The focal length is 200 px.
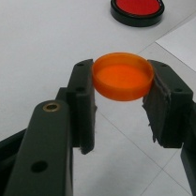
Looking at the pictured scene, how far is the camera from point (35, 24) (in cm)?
24.6

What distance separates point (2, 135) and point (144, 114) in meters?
0.12

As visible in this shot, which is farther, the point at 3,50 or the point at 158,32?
the point at 158,32

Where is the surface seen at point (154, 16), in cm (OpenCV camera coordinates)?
(6.8, -9.8, 24.1)

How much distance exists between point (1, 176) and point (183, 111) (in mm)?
71

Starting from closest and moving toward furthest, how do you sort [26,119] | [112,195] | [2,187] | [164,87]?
1. [2,187]
2. [164,87]
3. [112,195]
4. [26,119]

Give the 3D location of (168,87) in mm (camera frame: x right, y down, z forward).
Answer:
(30, -4, 85)

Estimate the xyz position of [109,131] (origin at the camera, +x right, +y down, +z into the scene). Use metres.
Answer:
(0.009, 0.028, 0.167)

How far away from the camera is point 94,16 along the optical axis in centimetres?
25.8

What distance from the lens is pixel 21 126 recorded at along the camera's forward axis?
0.17m

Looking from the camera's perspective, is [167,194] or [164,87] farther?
[167,194]

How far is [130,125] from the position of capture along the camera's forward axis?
0.559 ft

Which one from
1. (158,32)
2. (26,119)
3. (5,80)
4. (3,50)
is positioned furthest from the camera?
(158,32)

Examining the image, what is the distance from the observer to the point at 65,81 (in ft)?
0.64

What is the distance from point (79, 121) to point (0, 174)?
34 mm

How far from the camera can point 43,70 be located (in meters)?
0.20

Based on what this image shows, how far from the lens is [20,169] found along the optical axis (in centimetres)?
5.3

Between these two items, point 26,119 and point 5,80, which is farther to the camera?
point 5,80

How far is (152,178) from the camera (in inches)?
5.75

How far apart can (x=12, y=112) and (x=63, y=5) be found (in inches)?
6.51

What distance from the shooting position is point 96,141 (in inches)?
6.40

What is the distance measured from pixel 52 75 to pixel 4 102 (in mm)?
49

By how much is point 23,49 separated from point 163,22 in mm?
172
